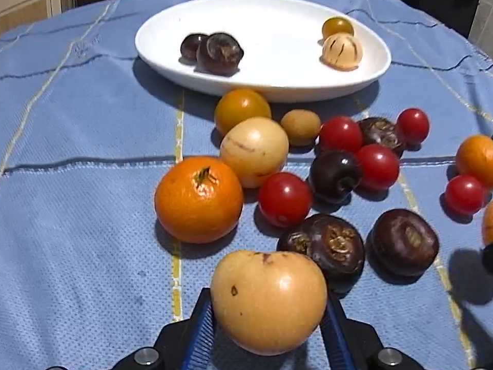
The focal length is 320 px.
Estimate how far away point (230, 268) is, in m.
0.103
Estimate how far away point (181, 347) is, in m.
0.084
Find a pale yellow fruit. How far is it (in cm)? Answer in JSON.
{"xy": [267, 297], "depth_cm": 9.4}
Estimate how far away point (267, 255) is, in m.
0.105
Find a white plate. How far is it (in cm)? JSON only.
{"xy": [278, 36], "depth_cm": 32.3}
